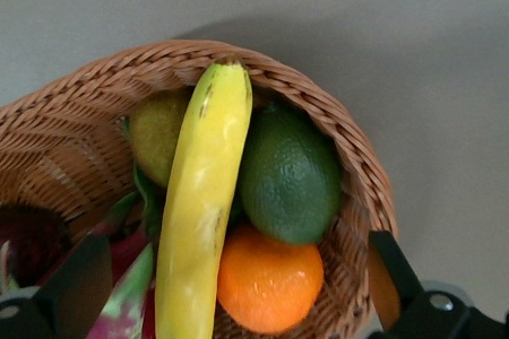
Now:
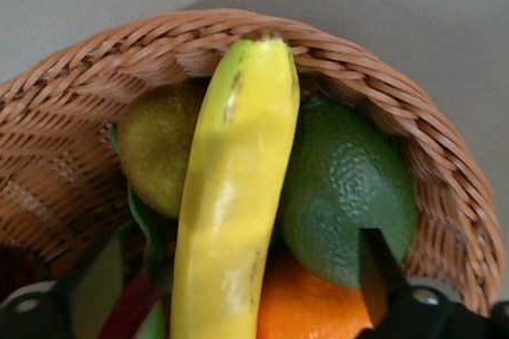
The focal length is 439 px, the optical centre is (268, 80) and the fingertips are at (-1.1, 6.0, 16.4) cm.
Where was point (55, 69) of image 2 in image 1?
[90, 74]
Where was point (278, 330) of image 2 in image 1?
[235, 271]
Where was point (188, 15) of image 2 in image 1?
[183, 43]
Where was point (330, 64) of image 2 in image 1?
[278, 83]
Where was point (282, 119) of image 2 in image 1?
[239, 118]
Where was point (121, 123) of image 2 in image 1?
[132, 115]
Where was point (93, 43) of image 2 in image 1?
[117, 58]
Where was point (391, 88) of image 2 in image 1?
[320, 103]
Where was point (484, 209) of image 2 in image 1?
[382, 192]
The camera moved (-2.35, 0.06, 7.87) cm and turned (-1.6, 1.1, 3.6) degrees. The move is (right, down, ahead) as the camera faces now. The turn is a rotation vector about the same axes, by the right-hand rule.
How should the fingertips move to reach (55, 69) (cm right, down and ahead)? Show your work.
Same point in image 1: (90, 74)
Lens distortion: small
Corrected for the turn = (90, 74) rotated by (1.6, -1.1, -3.6) degrees = (80, 73)
Shift in x = 80 - 55 = 25 px
Pixels from centre = 80 - 268 = -188 px
Depth = (focal length · move right - pixels from centre · move ahead) / shift = (439 · (-2.35) - (-188) · 7.87) / 25 = (-1031.65 - (-1479.56)) / 25 = 447.91 / 25 = 17.9 cm
Right of the camera = (x - centre x) · depth / focal length = (55 - 268) · 17.9 / 439 = -8.7 cm
Down from the camera = (y - centre y) · depth / focal length = (69 - 80) · 17.9 / 439 = -0.4 cm
From the fingertips = (right, down, depth) - fingertips = (-8.7, -0.4, 17.9) - (-1.1, 6.0, 16.4) = (-7.6, -6.4, 1.5) cm
Between the fingers? no
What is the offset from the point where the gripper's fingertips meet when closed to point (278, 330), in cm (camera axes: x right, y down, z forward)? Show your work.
Same point in image 1: (235, 271)
Lens distortion: small
Corrected for the turn = (235, 271) rotated by (1.6, -1.1, -3.6) degrees = (239, 259)
Shift in y = 259 - 330 = -71 px
Pixels from centre = 259 - 80 = 179 px
Depth = (focal length · move down - pixels from centre · move ahead) / shift = (439 · 0.06 - 179 · 7.87) / (-71) = (26.34 - 1408.73) / (-71) = -1382.39 / (-71) = 19.5 cm
Right of the camera ≈ 0.5 cm
Down from the camera ≈ 11.3 cm
From the fingertips = (right, down, depth) - fingertips = (0.5, 11.3, 19.5) - (-1.1, 6.0, 16.4) = (1.6, 5.3, 3.1) cm
Between the fingers? no
